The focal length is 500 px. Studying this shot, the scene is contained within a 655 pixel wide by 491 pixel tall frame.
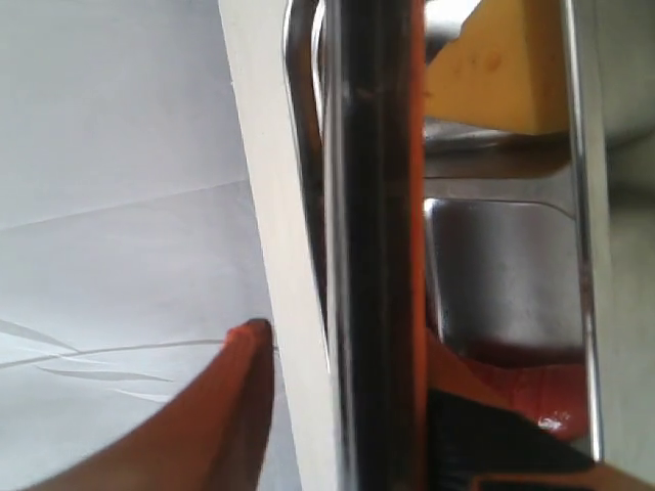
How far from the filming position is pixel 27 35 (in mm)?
471

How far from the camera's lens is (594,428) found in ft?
0.423

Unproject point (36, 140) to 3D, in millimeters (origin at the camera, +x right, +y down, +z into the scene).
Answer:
(-275, -77, 482)

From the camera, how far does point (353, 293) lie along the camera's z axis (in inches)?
2.65

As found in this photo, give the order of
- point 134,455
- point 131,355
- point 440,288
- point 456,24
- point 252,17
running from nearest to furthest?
point 134,455 < point 456,24 < point 440,288 < point 252,17 < point 131,355

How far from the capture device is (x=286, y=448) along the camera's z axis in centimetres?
64.4

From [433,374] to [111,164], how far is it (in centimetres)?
49.3

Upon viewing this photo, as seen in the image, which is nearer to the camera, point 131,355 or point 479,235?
point 479,235

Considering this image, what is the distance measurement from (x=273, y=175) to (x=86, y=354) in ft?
0.928

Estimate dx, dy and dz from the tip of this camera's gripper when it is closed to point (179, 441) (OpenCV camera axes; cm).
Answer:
(-2.2, -0.2, -5.1)

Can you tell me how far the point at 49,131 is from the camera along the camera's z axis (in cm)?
48.6

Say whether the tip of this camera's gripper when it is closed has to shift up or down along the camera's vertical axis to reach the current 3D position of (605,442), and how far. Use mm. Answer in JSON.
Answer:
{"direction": "down", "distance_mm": 24}

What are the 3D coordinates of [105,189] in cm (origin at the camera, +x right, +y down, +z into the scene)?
(-22.4, -3.3, 51.4)

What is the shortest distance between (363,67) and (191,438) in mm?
55

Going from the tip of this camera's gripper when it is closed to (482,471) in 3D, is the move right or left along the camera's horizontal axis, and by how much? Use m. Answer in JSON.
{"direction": "right", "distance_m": 0.019}

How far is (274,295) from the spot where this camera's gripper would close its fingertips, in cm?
39.9

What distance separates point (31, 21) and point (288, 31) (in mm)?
369

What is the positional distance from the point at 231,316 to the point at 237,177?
163 mm

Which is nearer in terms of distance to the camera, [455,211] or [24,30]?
[455,211]

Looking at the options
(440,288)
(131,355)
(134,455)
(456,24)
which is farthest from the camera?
(131,355)

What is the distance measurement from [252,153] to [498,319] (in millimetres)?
313

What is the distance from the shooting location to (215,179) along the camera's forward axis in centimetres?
56.5

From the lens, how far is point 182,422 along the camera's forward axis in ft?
0.243

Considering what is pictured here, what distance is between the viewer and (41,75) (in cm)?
47.9

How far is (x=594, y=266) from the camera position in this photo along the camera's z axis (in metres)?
0.122

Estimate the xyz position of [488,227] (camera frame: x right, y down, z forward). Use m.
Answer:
(0.070, 0.002, 0.218)

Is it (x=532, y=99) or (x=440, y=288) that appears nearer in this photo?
(x=532, y=99)
